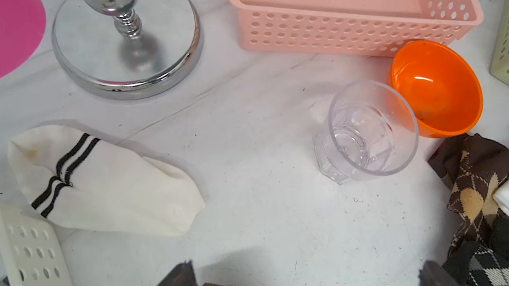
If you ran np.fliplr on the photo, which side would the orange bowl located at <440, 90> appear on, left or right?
left

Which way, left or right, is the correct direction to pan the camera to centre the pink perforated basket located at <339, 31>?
right

